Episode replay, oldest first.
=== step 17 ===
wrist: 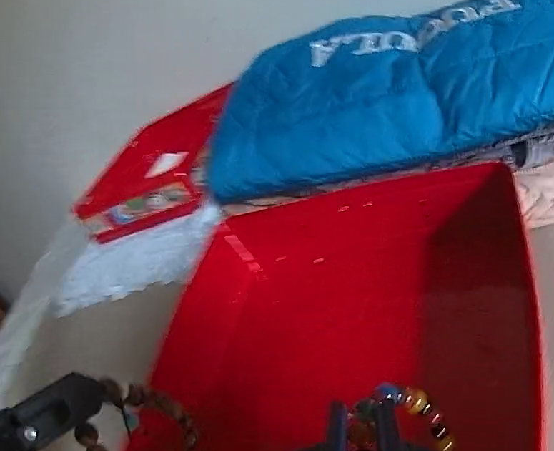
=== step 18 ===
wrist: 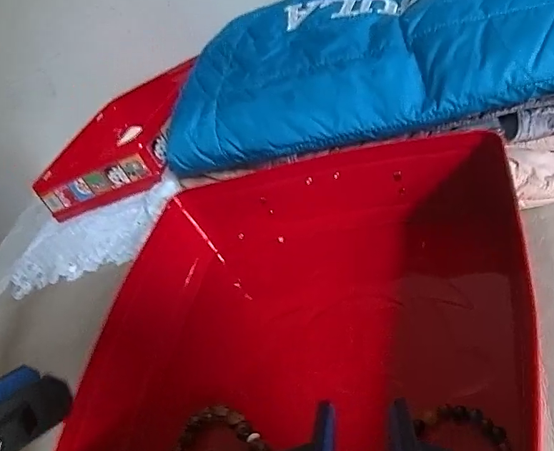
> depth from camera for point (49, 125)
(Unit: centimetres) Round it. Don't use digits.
eighty-one centimetres
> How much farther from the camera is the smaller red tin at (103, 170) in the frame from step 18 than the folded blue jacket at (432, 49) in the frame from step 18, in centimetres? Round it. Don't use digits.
twenty-one centimetres
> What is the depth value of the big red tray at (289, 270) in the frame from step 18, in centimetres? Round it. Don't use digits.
thirty-three centimetres
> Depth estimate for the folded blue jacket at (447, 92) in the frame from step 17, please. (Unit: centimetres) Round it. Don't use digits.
thirty-three centimetres
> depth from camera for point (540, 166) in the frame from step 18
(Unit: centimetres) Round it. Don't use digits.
twenty-six centimetres
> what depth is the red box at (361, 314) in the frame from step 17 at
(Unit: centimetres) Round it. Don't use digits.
thirty-two centimetres
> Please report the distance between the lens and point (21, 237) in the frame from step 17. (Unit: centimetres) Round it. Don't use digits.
one hundred seventeen centimetres
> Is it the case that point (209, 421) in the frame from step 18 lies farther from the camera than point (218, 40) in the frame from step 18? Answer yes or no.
no
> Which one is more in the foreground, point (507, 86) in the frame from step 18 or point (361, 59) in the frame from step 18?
point (507, 86) in the frame from step 18
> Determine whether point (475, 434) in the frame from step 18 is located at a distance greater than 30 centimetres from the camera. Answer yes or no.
no
